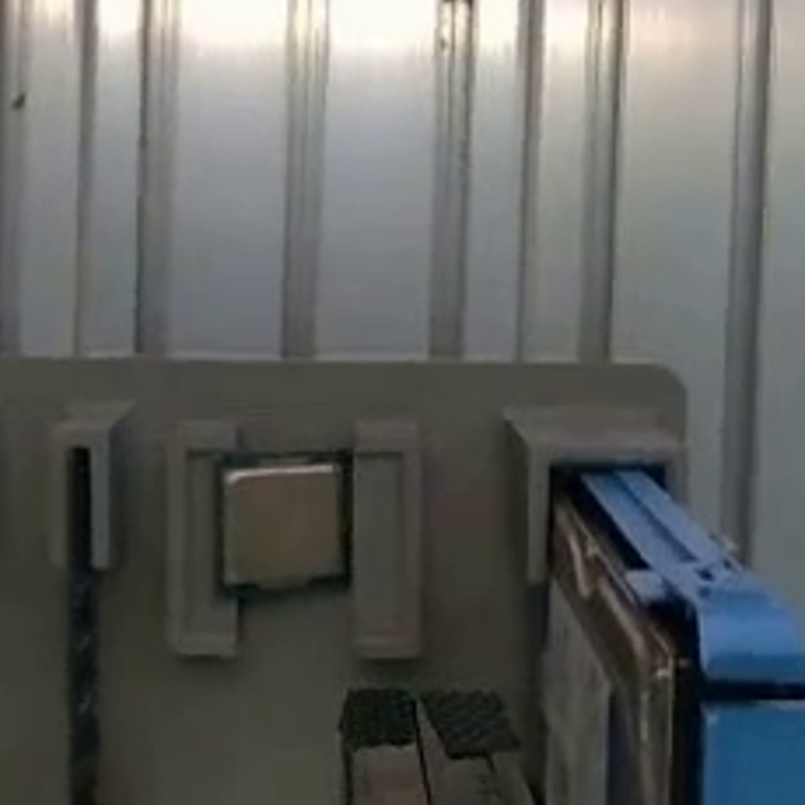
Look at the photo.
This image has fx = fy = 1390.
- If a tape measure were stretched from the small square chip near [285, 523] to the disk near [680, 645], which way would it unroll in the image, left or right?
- Right.
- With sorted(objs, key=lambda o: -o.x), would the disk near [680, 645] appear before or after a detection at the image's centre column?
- Before.
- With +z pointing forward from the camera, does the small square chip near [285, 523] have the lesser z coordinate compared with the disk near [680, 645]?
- No.
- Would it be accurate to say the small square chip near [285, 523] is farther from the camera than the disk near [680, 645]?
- Yes.
